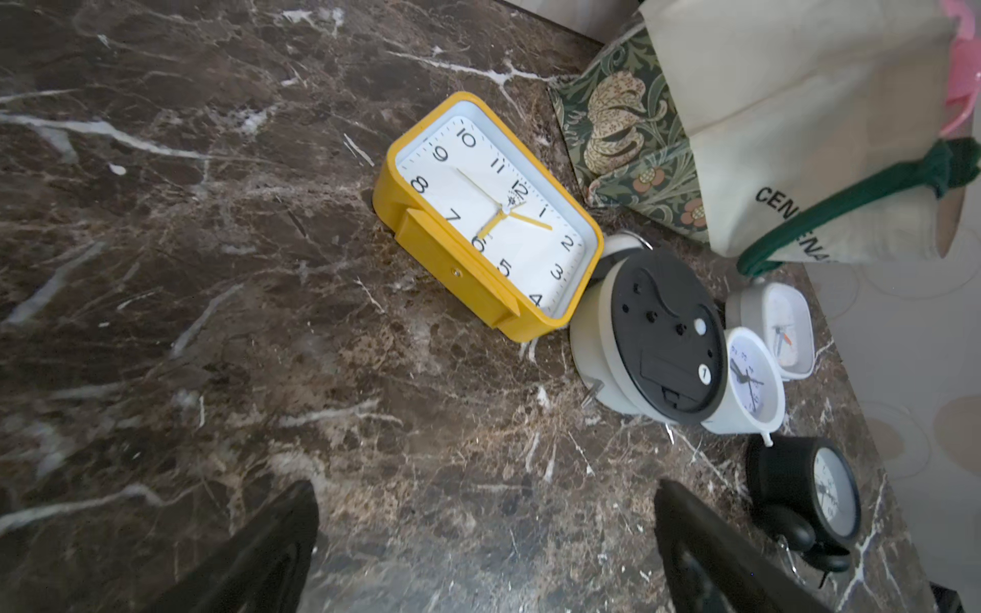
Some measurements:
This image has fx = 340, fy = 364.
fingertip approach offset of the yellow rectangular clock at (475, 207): 166 millimetres
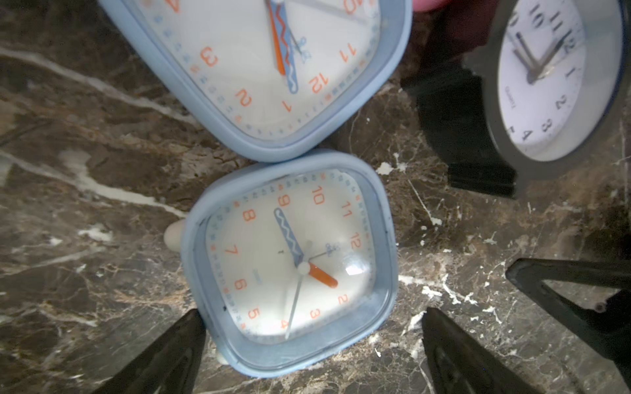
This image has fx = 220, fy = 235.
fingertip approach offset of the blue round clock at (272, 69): 31 millimetres
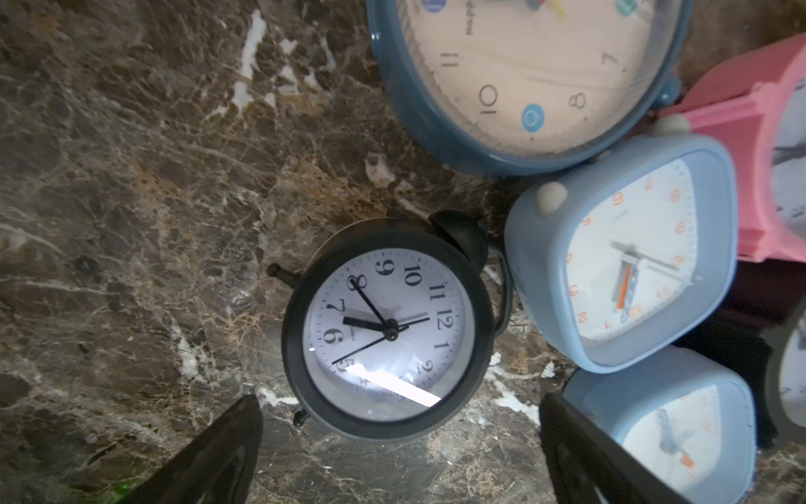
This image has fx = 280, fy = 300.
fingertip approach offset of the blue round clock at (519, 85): 68 millimetres
